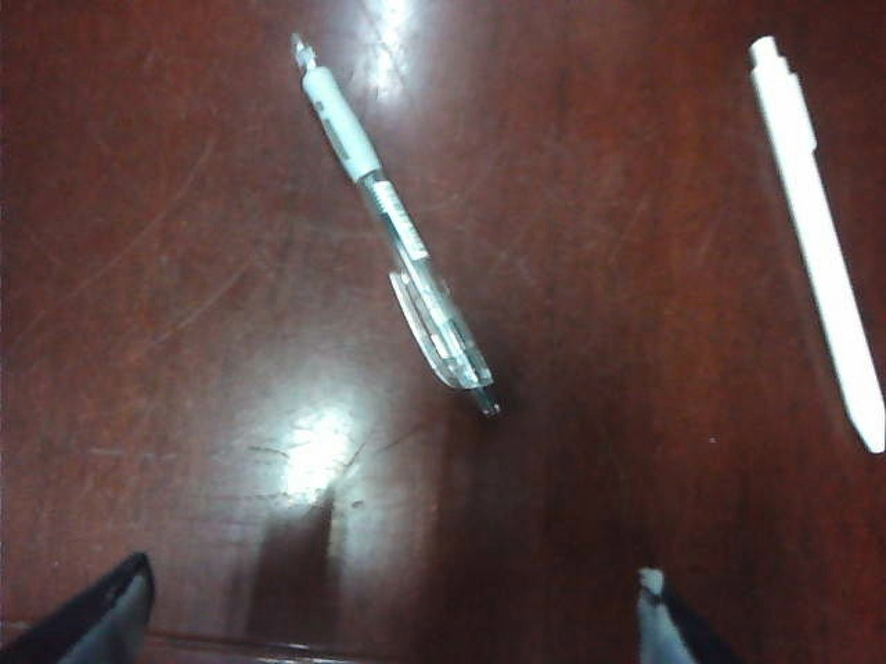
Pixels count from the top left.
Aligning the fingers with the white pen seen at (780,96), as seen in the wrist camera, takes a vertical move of 1.8 inches up.
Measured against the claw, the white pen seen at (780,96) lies right.
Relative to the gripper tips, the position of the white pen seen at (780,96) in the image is higher.
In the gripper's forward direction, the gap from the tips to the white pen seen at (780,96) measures 6.4 inches.
